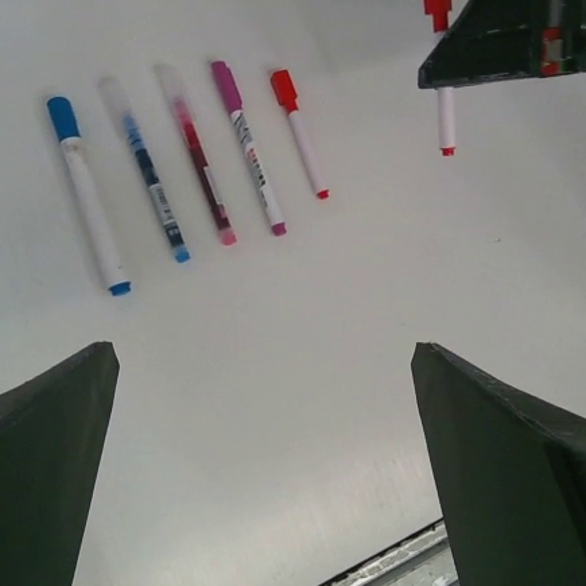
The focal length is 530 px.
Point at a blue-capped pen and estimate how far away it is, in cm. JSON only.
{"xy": [113, 96], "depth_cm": 38.0}
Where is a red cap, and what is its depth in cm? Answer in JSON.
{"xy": [282, 80], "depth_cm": 40.7}
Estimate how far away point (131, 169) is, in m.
0.37
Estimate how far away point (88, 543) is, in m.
0.32
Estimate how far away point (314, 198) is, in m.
0.40
